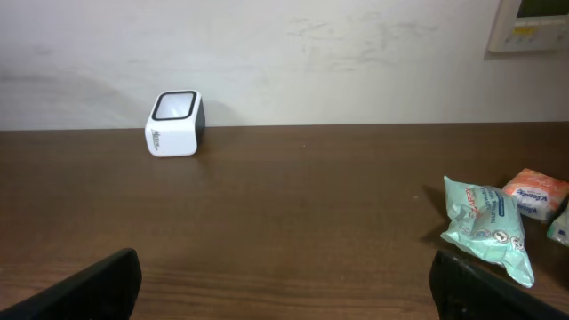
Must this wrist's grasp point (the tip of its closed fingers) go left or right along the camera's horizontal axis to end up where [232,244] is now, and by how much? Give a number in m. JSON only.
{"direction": "left", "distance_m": 0.058}

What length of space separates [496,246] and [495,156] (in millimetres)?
275

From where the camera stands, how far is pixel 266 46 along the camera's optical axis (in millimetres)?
564

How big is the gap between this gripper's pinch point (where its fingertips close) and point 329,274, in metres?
0.223

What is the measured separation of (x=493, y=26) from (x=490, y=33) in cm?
1.2

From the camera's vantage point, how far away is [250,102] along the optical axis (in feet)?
2.036

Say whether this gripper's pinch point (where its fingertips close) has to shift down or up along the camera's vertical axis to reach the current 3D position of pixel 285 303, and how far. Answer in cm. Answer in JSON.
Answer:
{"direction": "down", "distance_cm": 10.1}

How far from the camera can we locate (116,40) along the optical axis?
1.889ft

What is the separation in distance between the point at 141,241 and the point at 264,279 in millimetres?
164

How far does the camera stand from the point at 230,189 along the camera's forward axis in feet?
1.428

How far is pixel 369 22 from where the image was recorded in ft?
1.748

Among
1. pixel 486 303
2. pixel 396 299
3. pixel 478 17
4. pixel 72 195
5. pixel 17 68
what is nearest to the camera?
pixel 486 303

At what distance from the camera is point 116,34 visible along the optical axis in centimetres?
56.9

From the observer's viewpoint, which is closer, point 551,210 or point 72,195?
point 551,210

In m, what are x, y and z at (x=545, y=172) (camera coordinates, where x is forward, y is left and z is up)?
(0.434, -0.400, -0.021)

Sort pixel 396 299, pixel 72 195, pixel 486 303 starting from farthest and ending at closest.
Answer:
pixel 72 195 → pixel 396 299 → pixel 486 303

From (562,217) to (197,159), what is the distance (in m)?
0.507

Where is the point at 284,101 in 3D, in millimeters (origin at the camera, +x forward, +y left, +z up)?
(615, -4, 122)

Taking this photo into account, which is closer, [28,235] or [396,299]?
[396,299]

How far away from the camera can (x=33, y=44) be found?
0.590 meters

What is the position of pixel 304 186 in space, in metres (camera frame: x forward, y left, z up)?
(0.433, -0.034, -0.041)

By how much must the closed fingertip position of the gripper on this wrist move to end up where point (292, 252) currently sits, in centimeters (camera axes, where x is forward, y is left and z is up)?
(22.8, -1.1, -7.0)

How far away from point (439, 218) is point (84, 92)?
0.727 metres

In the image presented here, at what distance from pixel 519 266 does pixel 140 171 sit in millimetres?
525

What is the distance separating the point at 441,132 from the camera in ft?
1.872

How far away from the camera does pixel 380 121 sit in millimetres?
623
